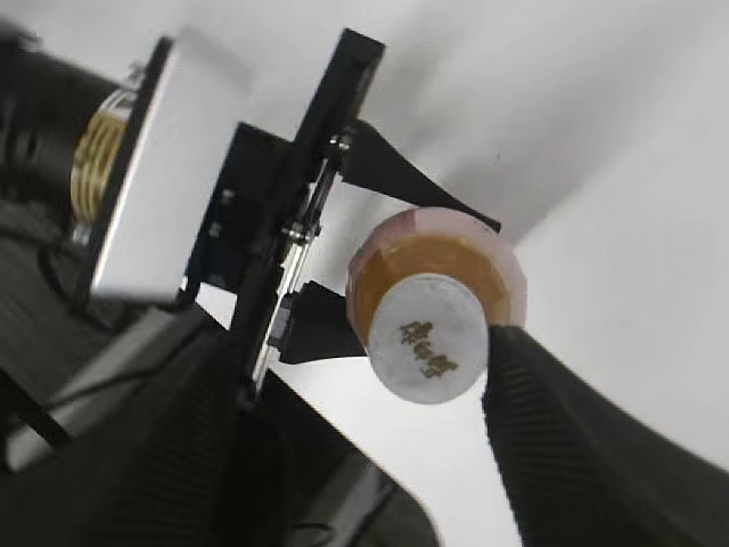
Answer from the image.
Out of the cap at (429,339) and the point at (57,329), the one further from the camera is the point at (57,329).
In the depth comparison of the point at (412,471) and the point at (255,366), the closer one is the point at (255,366).
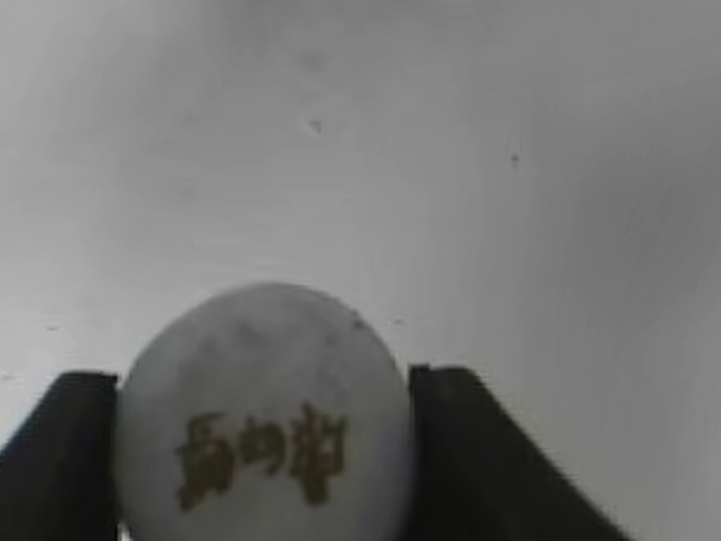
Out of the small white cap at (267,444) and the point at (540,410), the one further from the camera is the point at (540,410).
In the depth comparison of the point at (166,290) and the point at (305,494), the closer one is the point at (305,494).
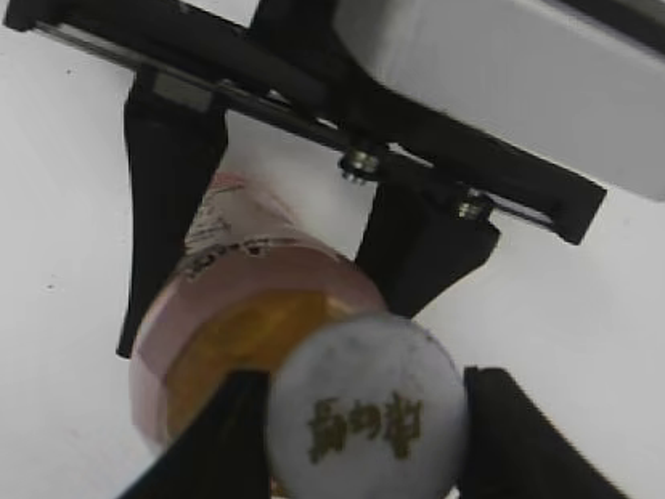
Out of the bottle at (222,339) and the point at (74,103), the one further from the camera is the point at (74,103).
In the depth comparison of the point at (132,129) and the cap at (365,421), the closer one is the cap at (365,421).
